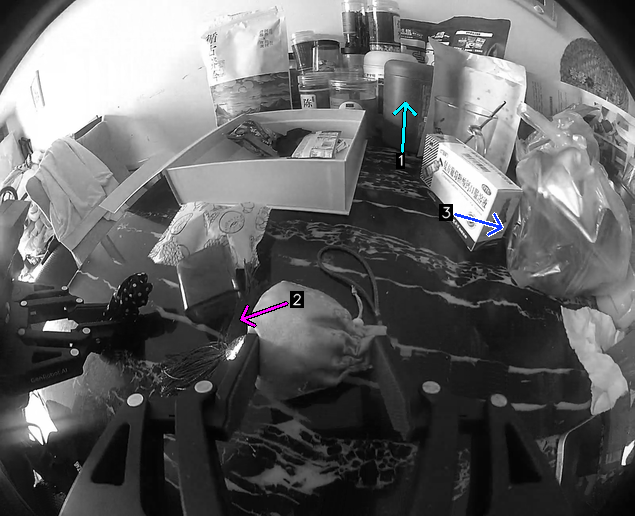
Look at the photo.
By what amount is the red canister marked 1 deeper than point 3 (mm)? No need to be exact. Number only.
99
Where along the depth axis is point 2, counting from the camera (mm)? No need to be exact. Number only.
163
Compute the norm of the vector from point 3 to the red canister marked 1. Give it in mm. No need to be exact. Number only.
236
